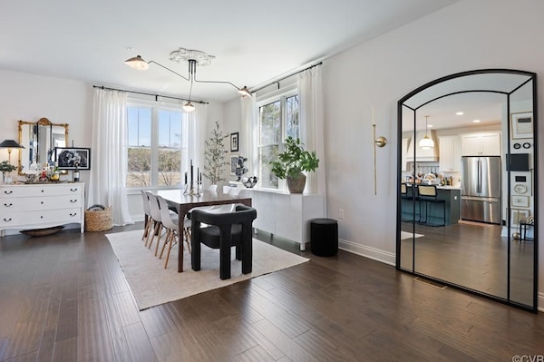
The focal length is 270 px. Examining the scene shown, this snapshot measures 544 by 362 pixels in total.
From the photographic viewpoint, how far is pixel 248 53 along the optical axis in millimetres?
3897

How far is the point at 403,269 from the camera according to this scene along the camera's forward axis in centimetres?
305

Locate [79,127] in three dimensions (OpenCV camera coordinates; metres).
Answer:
(-3.70, -1.03, 5.34)

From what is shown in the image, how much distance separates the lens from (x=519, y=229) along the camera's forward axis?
2.29 m

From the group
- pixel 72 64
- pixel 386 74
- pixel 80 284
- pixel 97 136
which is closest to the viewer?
pixel 80 284

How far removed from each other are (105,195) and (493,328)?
599cm

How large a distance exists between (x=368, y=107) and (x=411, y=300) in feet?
7.56

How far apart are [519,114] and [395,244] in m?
1.75

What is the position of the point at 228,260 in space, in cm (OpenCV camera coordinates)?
(-45, 82, 283)

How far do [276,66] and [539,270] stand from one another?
158 inches

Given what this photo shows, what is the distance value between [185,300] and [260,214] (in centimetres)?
249

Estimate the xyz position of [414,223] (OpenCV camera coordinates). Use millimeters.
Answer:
(1629, 485, 3072)

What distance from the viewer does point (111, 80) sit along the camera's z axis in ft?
17.1

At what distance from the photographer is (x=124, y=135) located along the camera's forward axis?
221 inches

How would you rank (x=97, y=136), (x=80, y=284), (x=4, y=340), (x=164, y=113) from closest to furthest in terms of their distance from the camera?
1. (x=4, y=340)
2. (x=80, y=284)
3. (x=97, y=136)
4. (x=164, y=113)

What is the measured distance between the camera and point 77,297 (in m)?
2.46

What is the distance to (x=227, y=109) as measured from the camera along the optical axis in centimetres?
682

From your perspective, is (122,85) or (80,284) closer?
(80,284)

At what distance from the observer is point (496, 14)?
2400 mm

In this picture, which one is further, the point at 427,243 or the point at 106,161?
the point at 106,161

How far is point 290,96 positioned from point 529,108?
337 centimetres

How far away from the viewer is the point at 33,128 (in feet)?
16.3

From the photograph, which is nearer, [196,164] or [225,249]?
[225,249]
